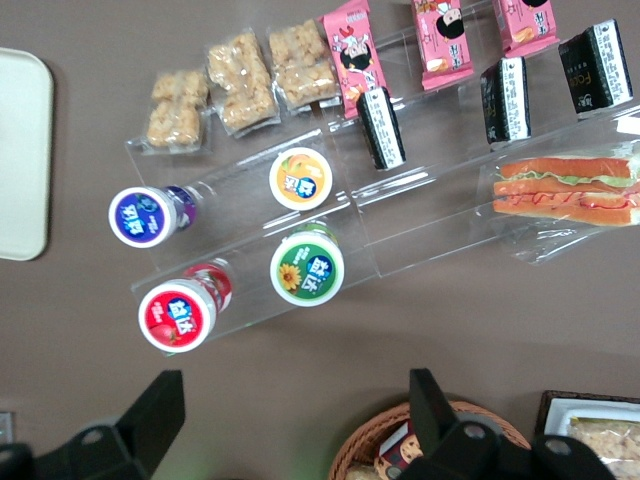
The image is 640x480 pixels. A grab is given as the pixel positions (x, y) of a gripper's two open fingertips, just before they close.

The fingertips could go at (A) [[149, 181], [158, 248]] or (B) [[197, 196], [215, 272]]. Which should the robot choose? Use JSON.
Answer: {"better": "A", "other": "misses"}

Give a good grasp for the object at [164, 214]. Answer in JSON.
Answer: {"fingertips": [[144, 176], [164, 253]]}

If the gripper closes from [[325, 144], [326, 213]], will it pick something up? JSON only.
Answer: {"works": false, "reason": "blocked"}

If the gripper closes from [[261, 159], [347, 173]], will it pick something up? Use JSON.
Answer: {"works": true}

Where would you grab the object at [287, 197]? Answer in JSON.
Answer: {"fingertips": [[261, 175], [342, 182]]}

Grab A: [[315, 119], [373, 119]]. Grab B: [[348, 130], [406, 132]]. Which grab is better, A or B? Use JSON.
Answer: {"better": "B", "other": "finger_hits_object"}

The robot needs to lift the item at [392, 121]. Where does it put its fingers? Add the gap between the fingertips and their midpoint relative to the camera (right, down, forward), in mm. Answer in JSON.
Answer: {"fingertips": [[354, 141], [404, 124]], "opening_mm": 52, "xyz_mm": [54, -107, 383]}

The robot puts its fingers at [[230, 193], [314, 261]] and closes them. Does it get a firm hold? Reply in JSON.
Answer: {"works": false, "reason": "finger_hits_object"}

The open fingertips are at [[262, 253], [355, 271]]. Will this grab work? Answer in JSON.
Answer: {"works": true}

